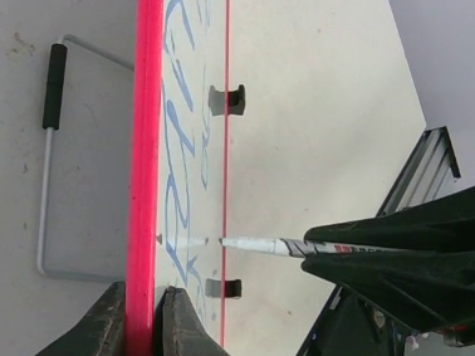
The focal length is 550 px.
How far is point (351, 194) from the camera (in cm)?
62.0
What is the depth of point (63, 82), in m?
0.345
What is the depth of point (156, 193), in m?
0.121
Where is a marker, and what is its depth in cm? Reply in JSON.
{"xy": [280, 247], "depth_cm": 30.1}
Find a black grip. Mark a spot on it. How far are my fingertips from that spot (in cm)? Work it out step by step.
Where the fingertips would meet: at (146, 297), depth ~ 14.9 cm
Black grip: at (59, 52), depth ~ 34.1 cm
Forward = object depth - fingertip depth = 34.1 - 14.9 = 19.2 cm
Right of the fingertips ~ -6.1 cm
Down from the fingertips ~ -13.2 cm
Total distance = sqrt(forward**2 + right**2 + down**2) = sqrt(19.2**2 + (-6.1)**2 + (-13.2)**2) = 24.1 cm
